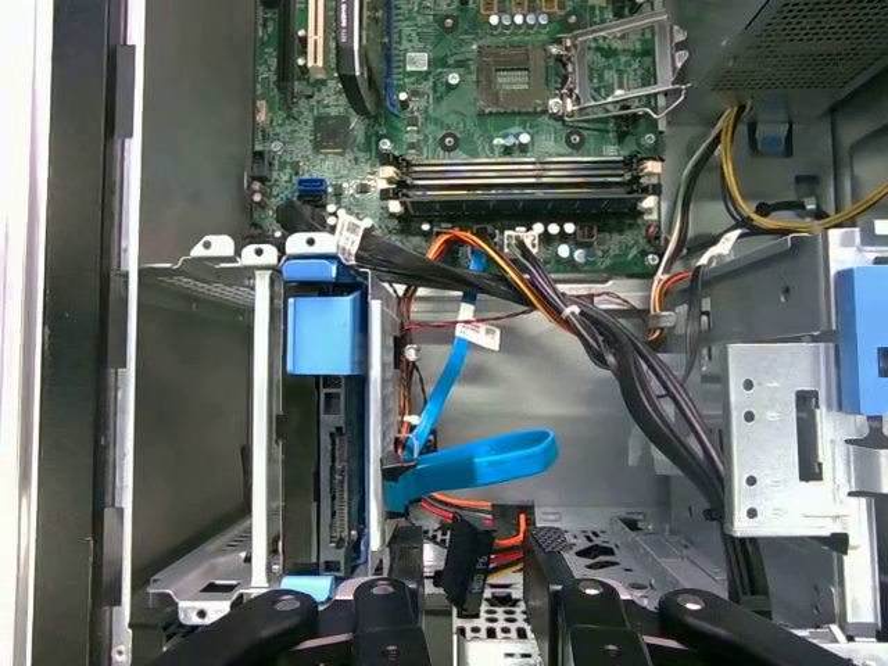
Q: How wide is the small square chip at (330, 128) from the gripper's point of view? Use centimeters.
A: 2.1 centimeters
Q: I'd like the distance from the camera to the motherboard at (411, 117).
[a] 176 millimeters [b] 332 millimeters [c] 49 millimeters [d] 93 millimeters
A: b
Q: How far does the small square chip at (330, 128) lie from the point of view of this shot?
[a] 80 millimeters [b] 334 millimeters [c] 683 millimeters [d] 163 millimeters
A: b
